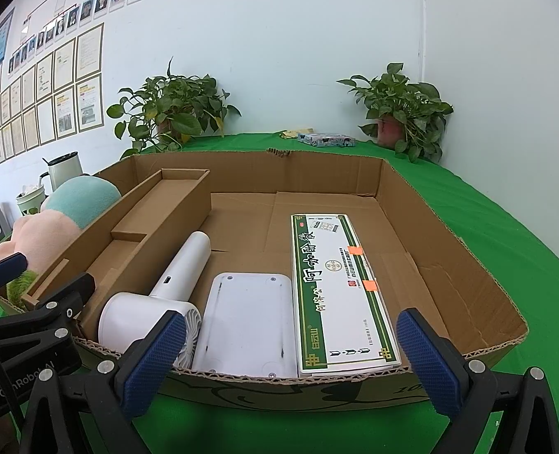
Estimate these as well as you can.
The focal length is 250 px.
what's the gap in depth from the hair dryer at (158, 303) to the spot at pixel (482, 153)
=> The extra depth of the spot at pixel (482, 153) over the hair dryer at (158, 303) is 18.1 inches.
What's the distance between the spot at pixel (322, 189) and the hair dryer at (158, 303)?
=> The direct distance between the spot at pixel (322, 189) and the hair dryer at (158, 303) works out to 14.5 inches.
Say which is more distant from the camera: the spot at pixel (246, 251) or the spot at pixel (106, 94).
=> Of the two, the spot at pixel (246, 251) and the spot at pixel (106, 94), the farther is the spot at pixel (106, 94).
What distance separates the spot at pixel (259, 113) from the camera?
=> Seen from the camera, the spot at pixel (259, 113) lies at a depth of 47.5 inches.
